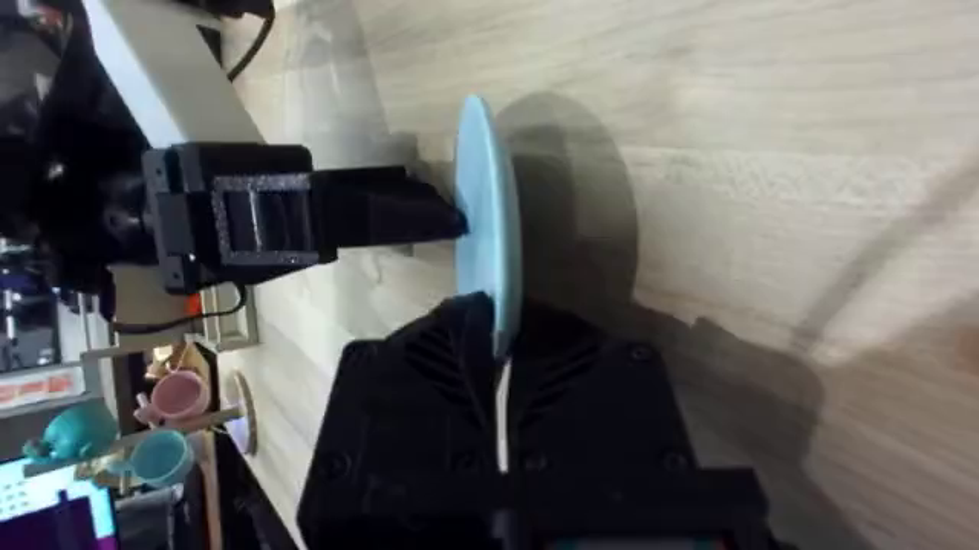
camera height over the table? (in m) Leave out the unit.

0.153

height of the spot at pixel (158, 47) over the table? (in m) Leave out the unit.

0.107

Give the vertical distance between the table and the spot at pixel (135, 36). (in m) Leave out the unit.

0.117

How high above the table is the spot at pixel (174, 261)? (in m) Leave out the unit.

0.116

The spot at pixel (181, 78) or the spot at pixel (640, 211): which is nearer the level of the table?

spot at pixel (640, 211)

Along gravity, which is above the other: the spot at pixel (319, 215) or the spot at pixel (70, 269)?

spot at pixel (70, 269)

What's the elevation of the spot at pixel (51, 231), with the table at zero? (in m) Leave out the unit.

0.158

